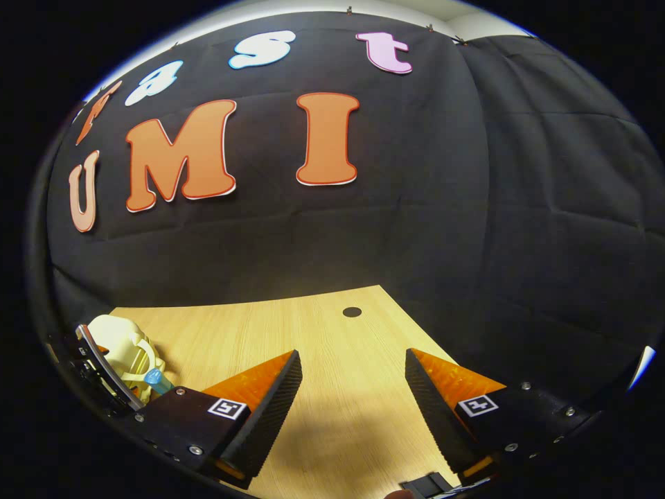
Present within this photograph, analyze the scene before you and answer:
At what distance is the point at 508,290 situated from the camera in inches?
19.99

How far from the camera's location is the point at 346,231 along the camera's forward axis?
0.647m

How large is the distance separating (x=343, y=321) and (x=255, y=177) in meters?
0.484

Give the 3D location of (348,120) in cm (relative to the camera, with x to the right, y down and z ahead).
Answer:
(3.8, -40.2, 51.4)

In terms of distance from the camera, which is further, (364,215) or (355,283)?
(355,283)

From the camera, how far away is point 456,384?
8.2cm

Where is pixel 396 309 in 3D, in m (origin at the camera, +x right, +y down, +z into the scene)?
(0.179, 0.192, 0.588)

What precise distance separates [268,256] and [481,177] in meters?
0.681

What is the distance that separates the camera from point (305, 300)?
2.230 ft

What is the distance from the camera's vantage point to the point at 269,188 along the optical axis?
0.546 meters

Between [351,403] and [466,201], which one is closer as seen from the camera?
[351,403]

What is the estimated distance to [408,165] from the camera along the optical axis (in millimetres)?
604

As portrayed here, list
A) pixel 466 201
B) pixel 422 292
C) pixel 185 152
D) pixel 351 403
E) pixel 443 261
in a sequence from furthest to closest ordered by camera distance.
pixel 422 292 → pixel 443 261 → pixel 466 201 → pixel 185 152 → pixel 351 403

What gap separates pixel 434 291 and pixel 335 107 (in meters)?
0.751

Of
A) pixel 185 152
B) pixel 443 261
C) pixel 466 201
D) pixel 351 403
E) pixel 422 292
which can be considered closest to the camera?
pixel 351 403

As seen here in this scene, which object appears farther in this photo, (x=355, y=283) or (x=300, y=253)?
(x=355, y=283)

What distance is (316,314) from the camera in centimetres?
59.8

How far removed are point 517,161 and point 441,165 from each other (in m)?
0.258

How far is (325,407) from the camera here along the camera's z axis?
29.1 cm

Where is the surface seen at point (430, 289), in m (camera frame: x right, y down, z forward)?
(0.357, 0.165, 0.745)

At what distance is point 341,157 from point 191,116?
45.4 cm

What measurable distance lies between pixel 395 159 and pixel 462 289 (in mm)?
521

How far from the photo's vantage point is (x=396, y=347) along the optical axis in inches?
17.16
